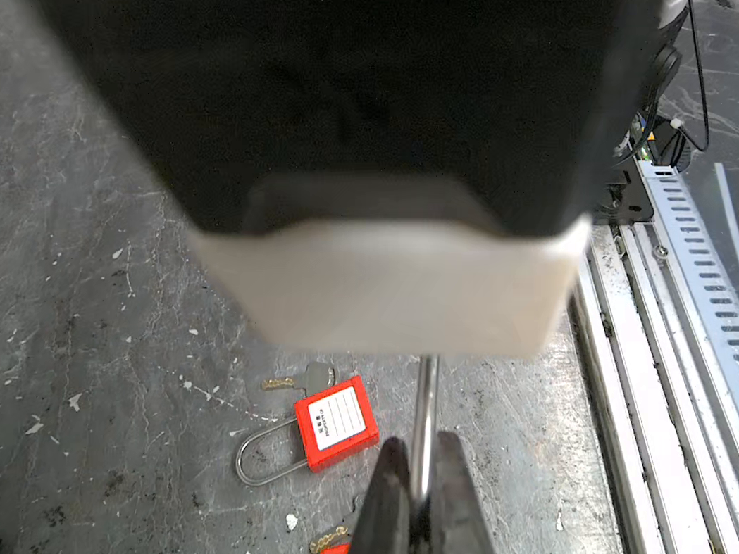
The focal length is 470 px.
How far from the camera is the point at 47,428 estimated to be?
353 millimetres

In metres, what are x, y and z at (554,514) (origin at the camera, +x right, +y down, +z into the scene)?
(0.115, 0.134, 0.302)

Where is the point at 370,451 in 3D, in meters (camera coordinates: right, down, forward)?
(0.004, 0.103, 0.329)

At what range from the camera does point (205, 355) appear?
369mm

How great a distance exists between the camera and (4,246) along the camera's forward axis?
426 millimetres

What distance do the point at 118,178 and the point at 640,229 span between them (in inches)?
18.69

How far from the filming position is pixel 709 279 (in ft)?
1.195

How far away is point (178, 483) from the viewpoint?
33.0 centimetres

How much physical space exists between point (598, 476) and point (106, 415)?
1.066 ft

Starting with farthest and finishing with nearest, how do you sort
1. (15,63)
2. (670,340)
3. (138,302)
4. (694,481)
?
(15,63) > (138,302) > (670,340) > (694,481)

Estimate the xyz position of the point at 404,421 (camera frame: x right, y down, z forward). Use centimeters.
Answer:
(2.6, 8.8, 33.6)

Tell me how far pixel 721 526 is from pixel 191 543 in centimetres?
31.6

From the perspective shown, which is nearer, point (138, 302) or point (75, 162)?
point (138, 302)

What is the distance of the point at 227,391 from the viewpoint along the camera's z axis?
1.164 ft

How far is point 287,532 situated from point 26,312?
0.254 metres

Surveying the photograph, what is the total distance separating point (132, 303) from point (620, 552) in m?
0.369

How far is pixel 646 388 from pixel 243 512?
27.7 cm

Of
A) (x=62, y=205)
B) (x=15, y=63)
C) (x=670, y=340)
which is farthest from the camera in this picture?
(x=15, y=63)

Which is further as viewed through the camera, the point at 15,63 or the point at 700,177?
the point at 15,63

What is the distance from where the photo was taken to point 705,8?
0.546 m

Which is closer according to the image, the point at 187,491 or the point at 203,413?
the point at 187,491

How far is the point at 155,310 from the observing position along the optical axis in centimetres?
38.9

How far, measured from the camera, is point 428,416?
94 millimetres
